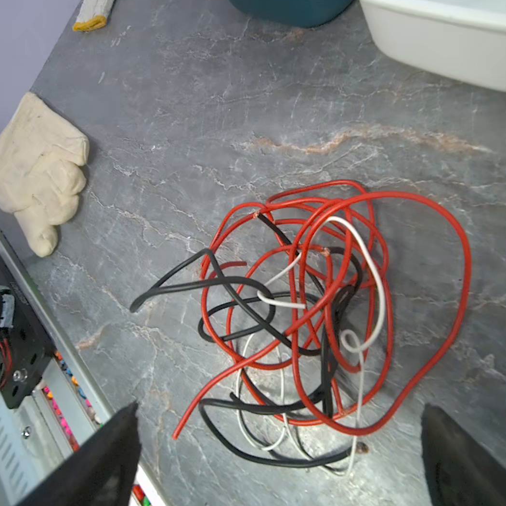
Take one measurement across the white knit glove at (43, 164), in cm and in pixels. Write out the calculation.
Real span ≈ 12.9 cm
Opposite edges: (9, 212), (72, 125)
Span in pixels = √((72 - 9)² + (212 - 125)²) = 107 px
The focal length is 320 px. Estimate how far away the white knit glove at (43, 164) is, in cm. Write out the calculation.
Distance = focal length × real span / span in pixels = 320 × 12.9 / 107 = 38.6 cm
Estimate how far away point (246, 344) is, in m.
0.229
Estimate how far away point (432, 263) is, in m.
0.194
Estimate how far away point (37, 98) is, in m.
0.459
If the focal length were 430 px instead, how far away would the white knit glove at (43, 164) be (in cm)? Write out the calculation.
Distance = focal length × real span / span in pixels = 430 × 12.9 / 107 = 51.8 cm
